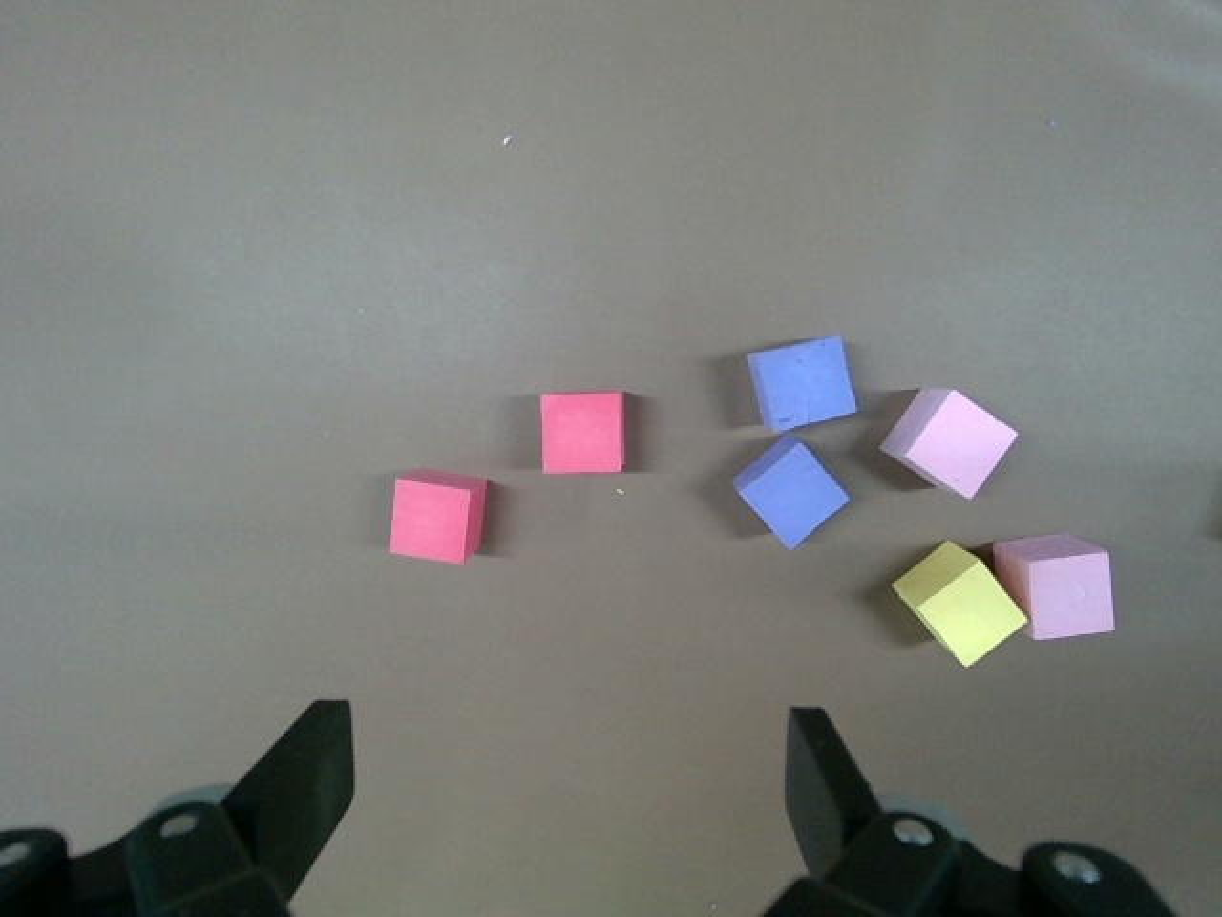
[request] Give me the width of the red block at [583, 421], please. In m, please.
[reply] 0.06 metres
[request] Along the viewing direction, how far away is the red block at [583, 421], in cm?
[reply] 55 centimetres
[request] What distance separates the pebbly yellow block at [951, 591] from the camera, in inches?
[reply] 22 inches
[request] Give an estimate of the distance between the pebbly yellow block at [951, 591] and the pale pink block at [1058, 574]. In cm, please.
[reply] 8 centimetres
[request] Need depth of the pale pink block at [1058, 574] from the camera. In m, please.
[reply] 0.55 metres
